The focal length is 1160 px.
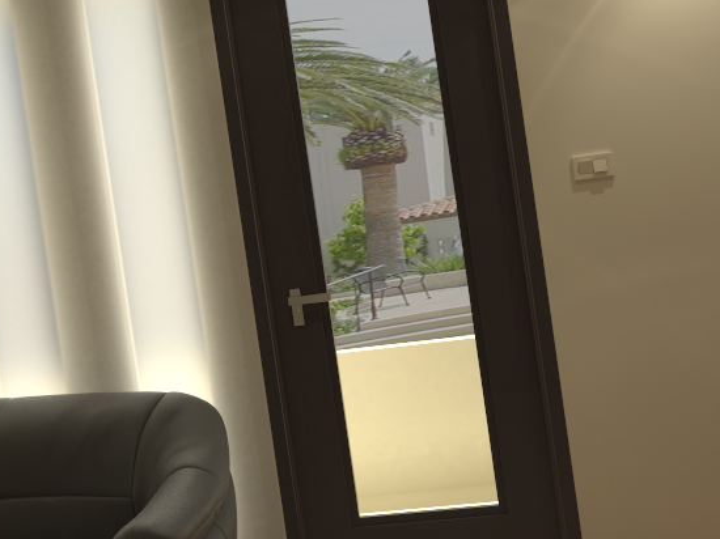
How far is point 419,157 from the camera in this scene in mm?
4023

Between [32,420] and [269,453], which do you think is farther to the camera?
[269,453]

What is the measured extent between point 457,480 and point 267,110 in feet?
4.76

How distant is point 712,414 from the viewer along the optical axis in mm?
3927

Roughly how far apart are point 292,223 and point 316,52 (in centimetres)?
60

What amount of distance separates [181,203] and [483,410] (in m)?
1.28

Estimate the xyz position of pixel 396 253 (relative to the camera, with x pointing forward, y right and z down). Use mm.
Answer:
(4060, 124, -58)

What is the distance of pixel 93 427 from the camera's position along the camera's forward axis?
3.80 meters

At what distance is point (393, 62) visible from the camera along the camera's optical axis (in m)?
4.00

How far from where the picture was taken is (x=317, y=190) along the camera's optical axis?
4.08m

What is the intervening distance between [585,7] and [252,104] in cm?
117

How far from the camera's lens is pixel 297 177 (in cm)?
405

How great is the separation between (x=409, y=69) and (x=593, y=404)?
129cm

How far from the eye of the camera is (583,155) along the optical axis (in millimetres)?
3902

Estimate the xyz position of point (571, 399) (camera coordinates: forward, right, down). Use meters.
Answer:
(3.98, 0.71, 0.44)

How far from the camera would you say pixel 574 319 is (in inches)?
156

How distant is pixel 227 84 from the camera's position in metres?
4.03

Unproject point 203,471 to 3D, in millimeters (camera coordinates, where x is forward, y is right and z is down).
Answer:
(3605, -486, 627)

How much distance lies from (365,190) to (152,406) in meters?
1.04
